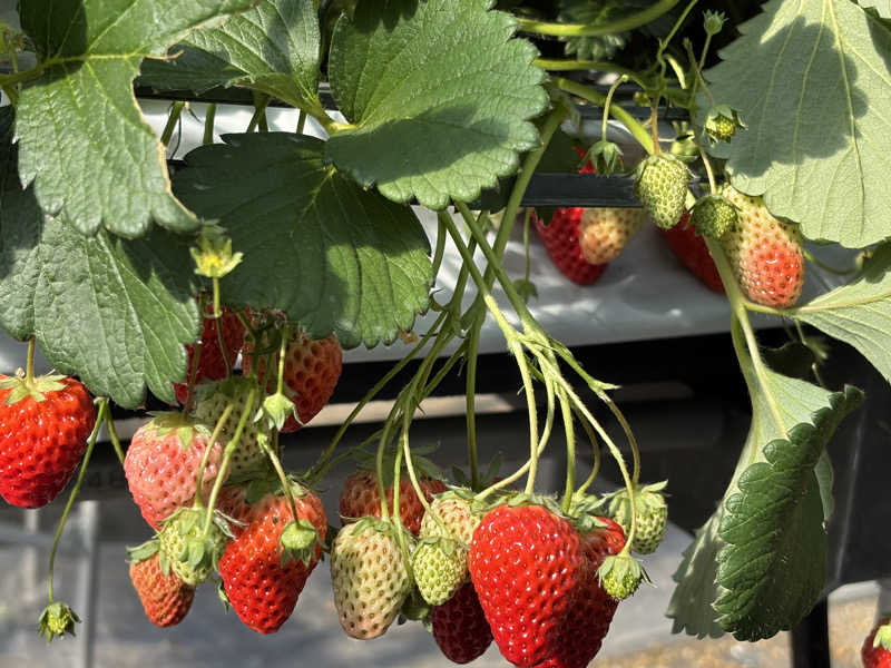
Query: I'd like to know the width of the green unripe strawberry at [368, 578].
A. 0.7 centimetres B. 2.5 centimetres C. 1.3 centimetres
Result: B. 2.5 centimetres
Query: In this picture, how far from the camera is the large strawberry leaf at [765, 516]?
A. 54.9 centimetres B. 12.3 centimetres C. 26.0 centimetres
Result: A. 54.9 centimetres
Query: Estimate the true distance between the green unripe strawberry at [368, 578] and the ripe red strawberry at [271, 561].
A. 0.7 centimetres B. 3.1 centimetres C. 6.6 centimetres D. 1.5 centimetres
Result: B. 3.1 centimetres
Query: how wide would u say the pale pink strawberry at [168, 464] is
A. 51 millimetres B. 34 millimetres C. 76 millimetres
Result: B. 34 millimetres
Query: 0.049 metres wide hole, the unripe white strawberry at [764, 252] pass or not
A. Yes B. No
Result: A. Yes
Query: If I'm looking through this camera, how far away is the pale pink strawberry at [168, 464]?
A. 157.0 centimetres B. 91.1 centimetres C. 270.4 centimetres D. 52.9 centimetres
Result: D. 52.9 centimetres
